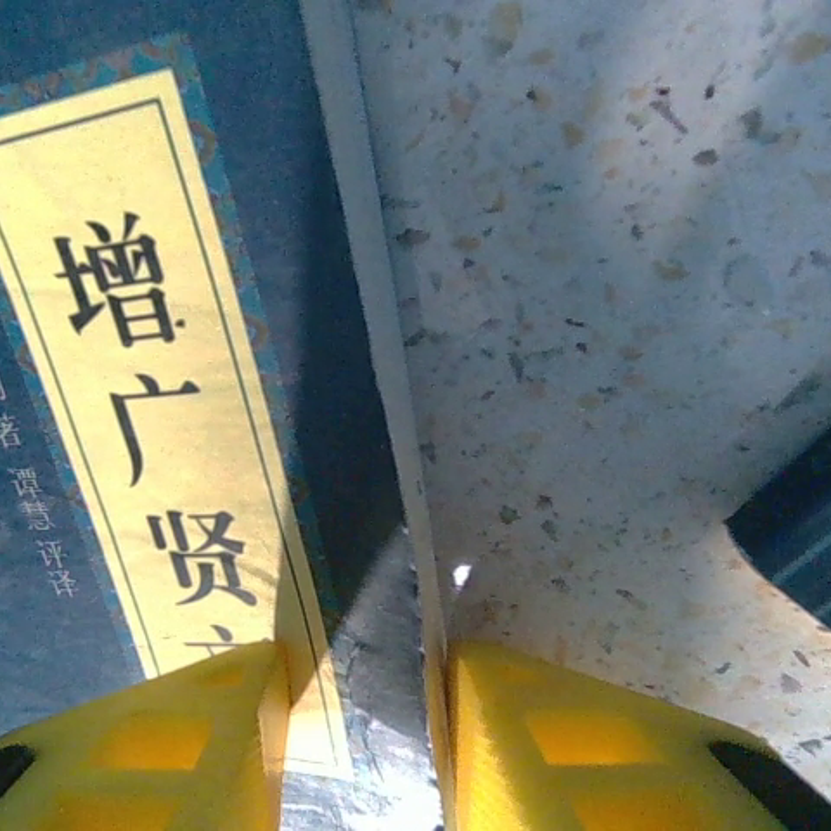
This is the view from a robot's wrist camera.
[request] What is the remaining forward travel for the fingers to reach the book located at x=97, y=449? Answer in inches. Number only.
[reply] 0.3
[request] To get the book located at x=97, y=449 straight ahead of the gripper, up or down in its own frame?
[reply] up
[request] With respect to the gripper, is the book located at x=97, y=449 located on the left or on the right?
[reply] left
